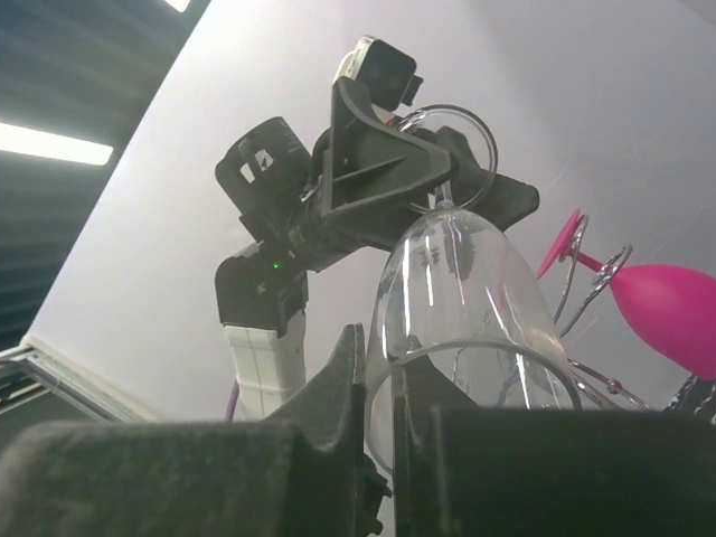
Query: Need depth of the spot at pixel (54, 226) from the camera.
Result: Around 310.1 cm
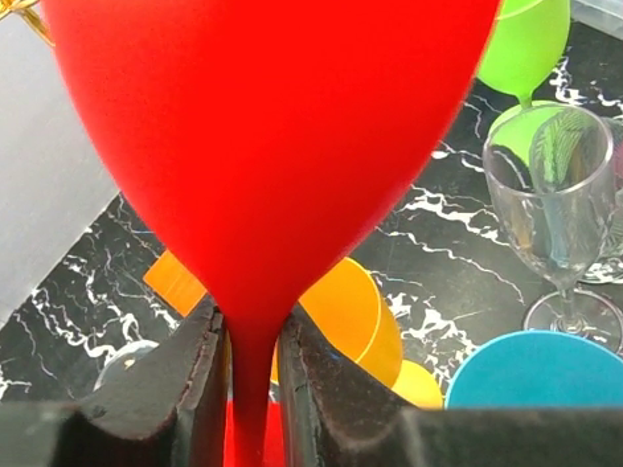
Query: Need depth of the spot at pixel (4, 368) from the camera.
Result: Around 65.8 cm
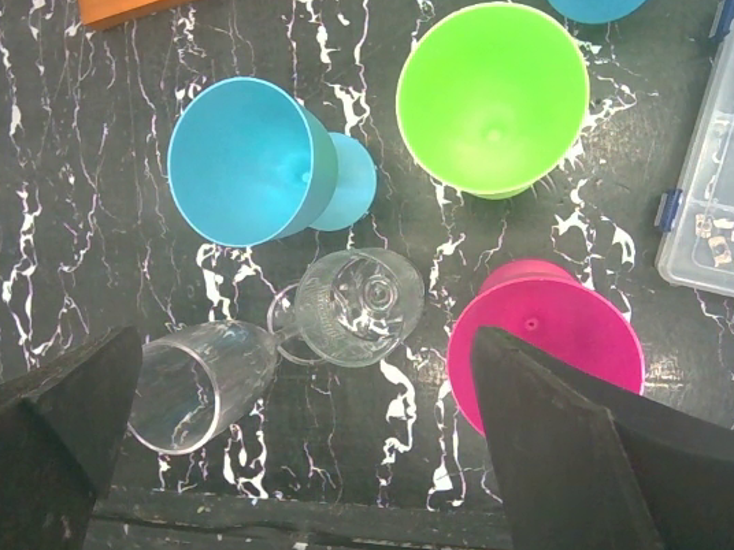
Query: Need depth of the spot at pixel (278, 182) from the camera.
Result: Around 39.2 cm
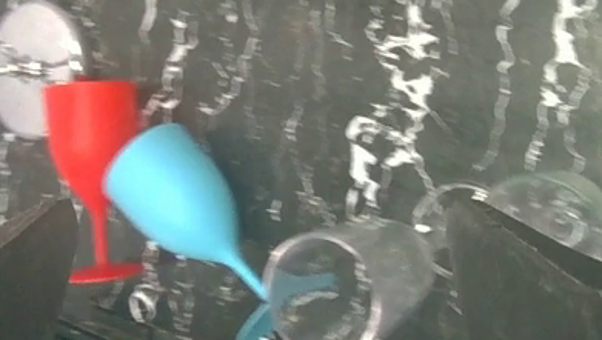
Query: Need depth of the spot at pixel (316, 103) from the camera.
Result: Around 51.8 cm
